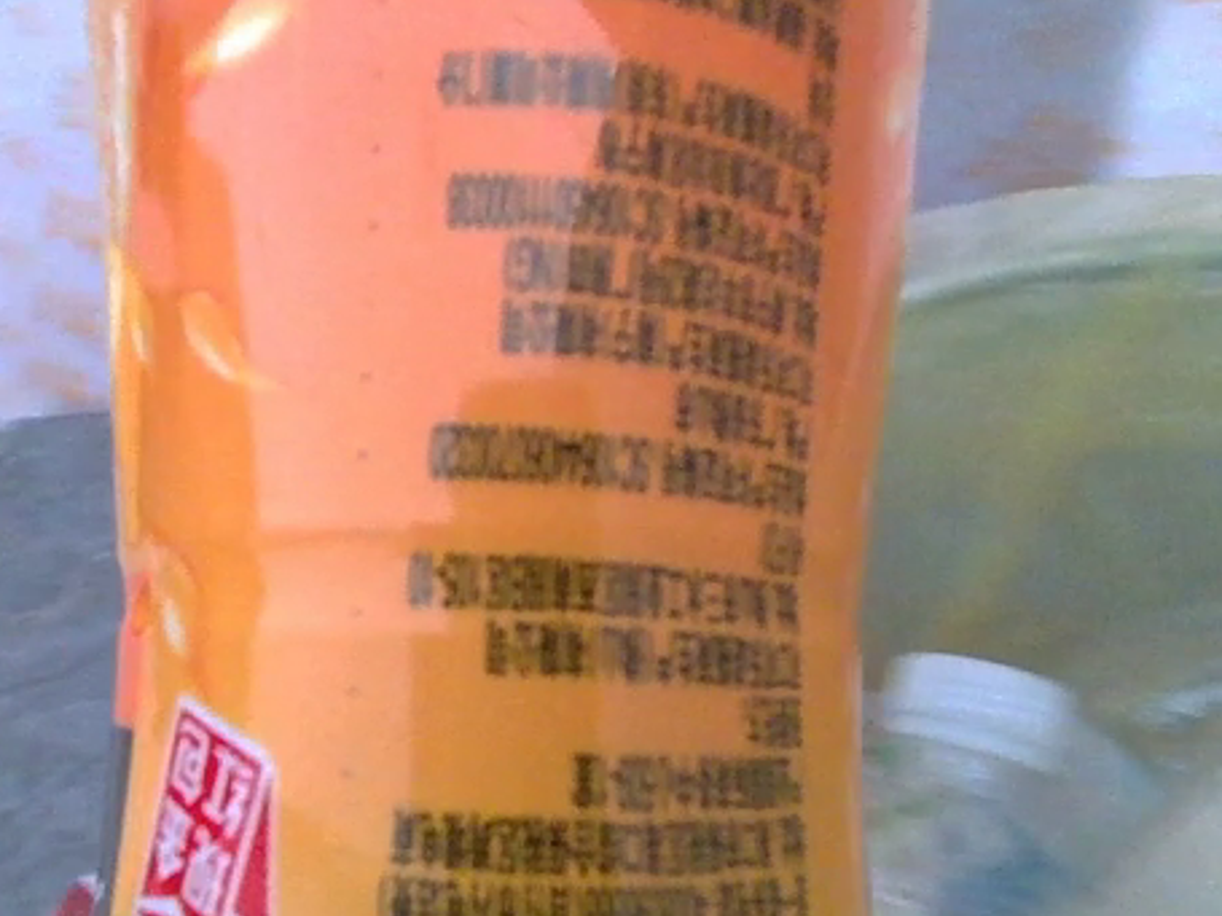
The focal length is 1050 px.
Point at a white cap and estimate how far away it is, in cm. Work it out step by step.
Position in the image: (981, 705)
Endpoints: (971, 746), (993, 663)
Apparent span = √((993 - 971)² + (746 - 663)²) = 86 px
Real span ≈ 1.7 cm
Depth = focal length × real span / apparent span = 1050 × 1.7 / 86 = 20.8 cm
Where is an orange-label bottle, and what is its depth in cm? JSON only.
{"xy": [503, 261], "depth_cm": 5.3}
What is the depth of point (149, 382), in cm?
6.2
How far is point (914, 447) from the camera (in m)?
0.23
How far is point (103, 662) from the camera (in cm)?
66.6
